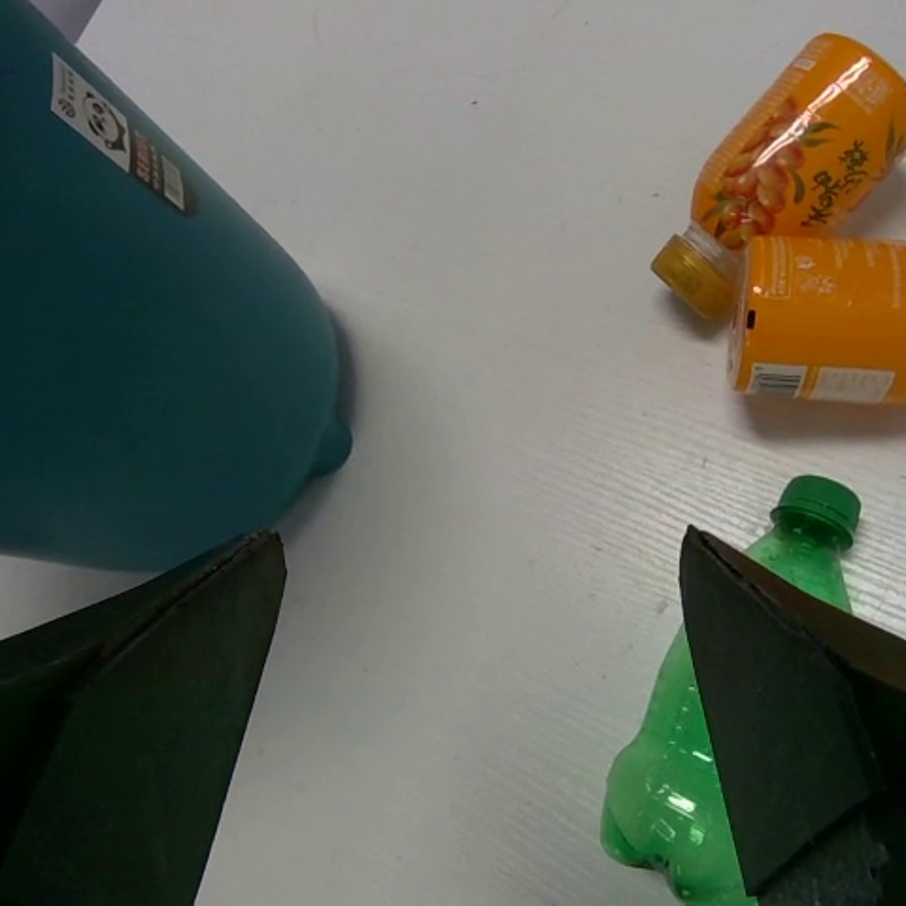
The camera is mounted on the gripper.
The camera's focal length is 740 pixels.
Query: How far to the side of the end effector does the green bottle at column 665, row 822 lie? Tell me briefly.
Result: From here, 57 mm right.
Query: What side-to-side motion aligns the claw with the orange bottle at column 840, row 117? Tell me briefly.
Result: It comes to 136 mm right.
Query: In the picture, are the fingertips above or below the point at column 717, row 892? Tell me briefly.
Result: In the picture, the fingertips are above the point at column 717, row 892.
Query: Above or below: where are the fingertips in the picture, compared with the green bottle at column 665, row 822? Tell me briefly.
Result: The fingertips appear above the green bottle at column 665, row 822 in the picture.
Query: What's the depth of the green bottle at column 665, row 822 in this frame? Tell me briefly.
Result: It's about 244 mm away.
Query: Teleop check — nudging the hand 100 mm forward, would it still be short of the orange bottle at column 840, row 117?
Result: Yes
